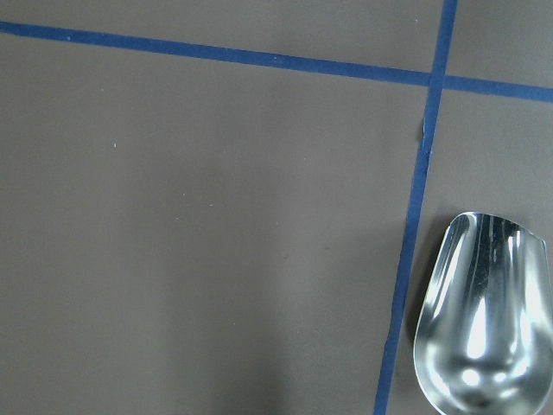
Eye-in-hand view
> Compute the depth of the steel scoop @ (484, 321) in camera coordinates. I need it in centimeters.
about 30.1 centimeters
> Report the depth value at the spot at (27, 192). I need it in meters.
about 0.326 meters
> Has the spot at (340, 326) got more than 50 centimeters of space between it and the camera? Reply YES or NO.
NO
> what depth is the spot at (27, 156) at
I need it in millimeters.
about 323 millimeters
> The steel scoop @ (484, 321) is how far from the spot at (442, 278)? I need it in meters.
about 0.044 meters
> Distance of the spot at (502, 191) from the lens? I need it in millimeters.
about 304 millimeters
